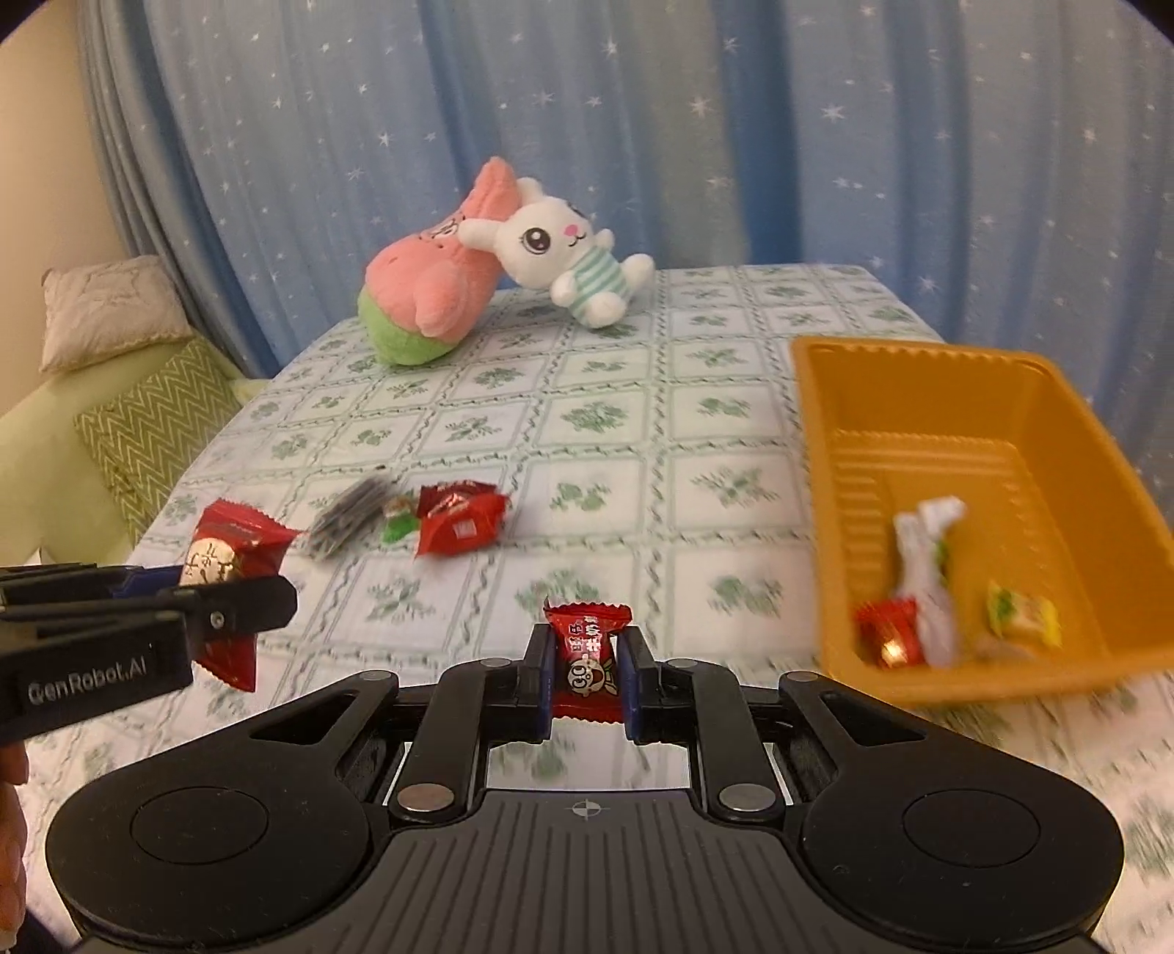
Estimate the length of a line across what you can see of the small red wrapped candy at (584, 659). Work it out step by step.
Actual span ≈ 2.9 cm
Edges: (580, 720), (589, 603)
Apparent span = √((589 − 580)² + (720 − 603)²) = 117 px
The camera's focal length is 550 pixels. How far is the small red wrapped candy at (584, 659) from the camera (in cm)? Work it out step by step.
Depth = focal length × actual span / apparent span = 550 × 2.9 / 117 = 13.6 cm
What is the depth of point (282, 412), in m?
0.55
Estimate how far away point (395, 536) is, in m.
0.36
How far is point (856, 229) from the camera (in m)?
0.63
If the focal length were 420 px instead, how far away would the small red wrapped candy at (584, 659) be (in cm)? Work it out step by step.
Depth = focal length × actual span / apparent span = 420 × 2.9 / 117 = 10.4 cm
